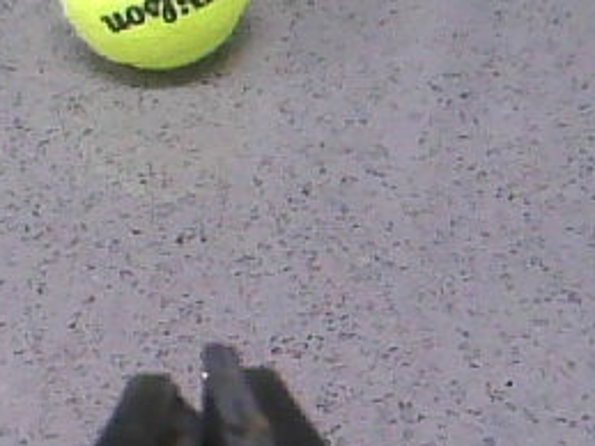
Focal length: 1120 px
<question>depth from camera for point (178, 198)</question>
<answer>Depth: 35.4 centimeters.</answer>
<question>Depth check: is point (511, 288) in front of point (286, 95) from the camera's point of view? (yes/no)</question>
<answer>yes</answer>
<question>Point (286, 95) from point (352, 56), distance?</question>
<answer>Somewhere around 3.3 centimeters.</answer>
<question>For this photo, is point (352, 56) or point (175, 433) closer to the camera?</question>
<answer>Point (175, 433), I think.</answer>
